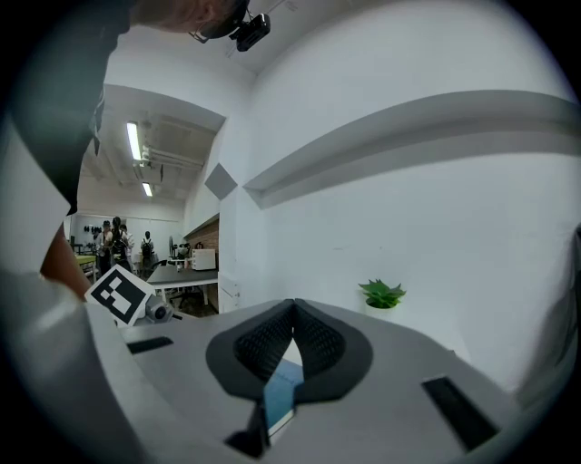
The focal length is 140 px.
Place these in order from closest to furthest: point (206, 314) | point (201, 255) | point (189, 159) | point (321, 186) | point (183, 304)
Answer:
point (321, 186)
point (201, 255)
point (206, 314)
point (183, 304)
point (189, 159)

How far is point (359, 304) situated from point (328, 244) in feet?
0.94

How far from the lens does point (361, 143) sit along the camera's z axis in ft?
1.64

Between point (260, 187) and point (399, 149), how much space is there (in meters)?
0.84

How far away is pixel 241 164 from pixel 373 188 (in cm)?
86.9

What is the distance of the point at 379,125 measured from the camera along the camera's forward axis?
1.254ft

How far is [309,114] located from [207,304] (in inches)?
115.13

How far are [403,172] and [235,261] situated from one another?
0.97 metres

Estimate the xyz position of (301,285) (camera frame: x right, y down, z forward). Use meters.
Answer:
(0.049, 0.290, 0.696)

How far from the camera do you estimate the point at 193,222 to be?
2.62 meters

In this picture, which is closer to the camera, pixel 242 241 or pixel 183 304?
pixel 242 241

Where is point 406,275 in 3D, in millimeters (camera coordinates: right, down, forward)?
(393, 152, 384)

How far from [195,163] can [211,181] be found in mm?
2560

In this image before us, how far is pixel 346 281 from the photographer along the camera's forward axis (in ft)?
1.76

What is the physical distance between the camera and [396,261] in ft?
1.35

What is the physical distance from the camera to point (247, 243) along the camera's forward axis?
0.89 metres

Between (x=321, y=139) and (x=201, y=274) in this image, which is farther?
(x=201, y=274)

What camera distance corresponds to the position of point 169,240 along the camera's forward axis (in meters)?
3.91

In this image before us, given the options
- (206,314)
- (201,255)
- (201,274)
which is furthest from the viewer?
(206,314)

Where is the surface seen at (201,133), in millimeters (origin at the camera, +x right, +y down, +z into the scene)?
(-1772, -1914, 2057)

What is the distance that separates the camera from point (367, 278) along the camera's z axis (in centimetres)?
48.0

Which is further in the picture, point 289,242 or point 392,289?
point 289,242

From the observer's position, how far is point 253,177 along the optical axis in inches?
31.53
